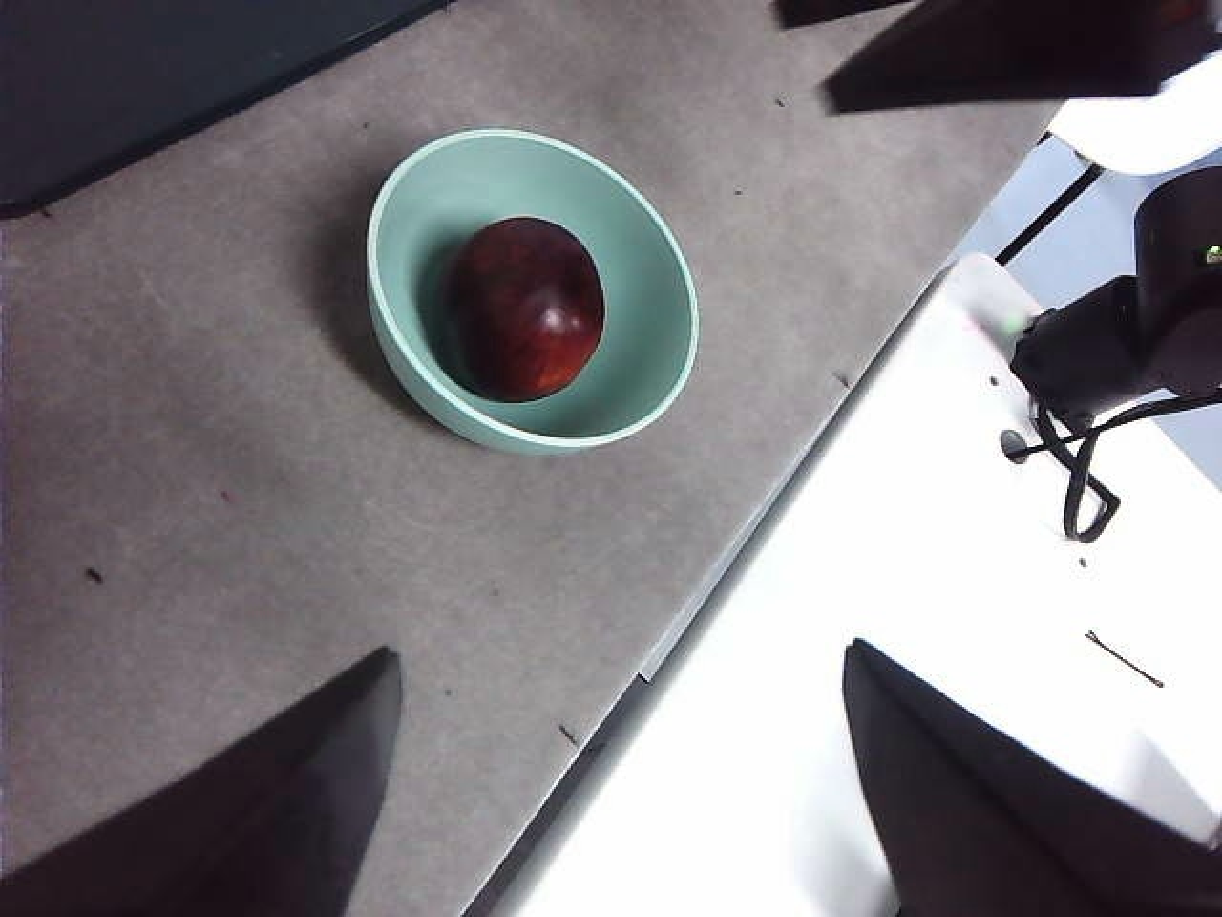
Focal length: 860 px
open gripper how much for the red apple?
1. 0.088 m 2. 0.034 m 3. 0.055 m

3.

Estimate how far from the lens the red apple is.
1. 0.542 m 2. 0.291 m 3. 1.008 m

2.

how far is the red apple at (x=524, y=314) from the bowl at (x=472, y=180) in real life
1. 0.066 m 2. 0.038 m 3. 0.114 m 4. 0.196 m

1.

